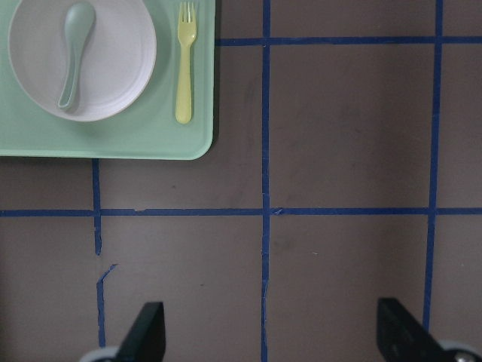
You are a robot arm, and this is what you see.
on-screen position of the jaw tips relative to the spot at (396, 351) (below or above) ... above
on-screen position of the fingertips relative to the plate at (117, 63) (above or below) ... below
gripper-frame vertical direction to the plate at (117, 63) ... up
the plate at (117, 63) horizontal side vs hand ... left
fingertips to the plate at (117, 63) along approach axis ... 34.0 centimeters
